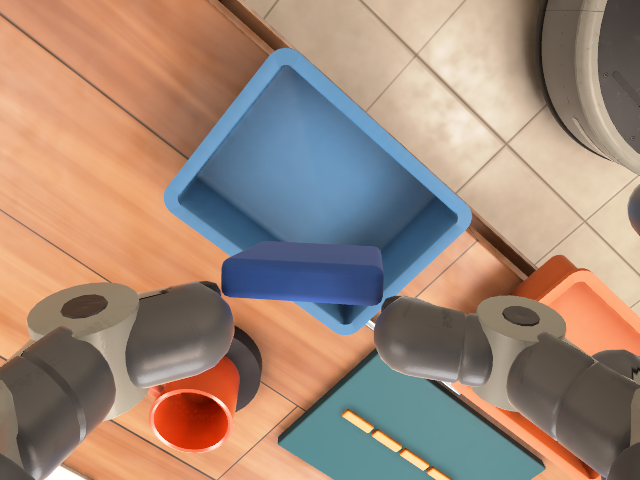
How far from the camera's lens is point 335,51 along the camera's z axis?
43.88 inches

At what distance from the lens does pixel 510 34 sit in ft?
3.616

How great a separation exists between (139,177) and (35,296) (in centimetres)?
15.8

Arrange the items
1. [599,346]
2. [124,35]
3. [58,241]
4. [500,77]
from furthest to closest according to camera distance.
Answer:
[500,77] → [599,346] → [58,241] → [124,35]

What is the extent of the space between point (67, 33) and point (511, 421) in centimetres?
49.2

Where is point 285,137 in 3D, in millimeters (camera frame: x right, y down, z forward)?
(-27, -81, 403)

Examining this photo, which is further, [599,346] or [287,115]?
[599,346]

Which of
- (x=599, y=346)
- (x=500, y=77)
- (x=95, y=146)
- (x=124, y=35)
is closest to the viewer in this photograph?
(x=124, y=35)

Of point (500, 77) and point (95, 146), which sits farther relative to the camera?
point (500, 77)

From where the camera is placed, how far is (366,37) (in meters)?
1.103

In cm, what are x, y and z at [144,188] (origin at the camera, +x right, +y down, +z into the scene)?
(-14.6, -4.3, 42.4)

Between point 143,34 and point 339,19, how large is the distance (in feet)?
2.623

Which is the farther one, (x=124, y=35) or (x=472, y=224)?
(x=472, y=224)

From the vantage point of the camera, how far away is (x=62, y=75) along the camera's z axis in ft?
1.269

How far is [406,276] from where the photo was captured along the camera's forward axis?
386 mm

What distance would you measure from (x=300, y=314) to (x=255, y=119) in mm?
184

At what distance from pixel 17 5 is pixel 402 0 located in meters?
0.874

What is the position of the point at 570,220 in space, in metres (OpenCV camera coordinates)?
(0.629, -0.049, 1.282)

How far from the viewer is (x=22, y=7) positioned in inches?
14.47

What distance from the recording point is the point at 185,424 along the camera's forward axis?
461mm

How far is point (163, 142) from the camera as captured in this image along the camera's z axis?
16.08 inches

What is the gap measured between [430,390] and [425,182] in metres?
0.238

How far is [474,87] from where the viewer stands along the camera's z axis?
114.8cm
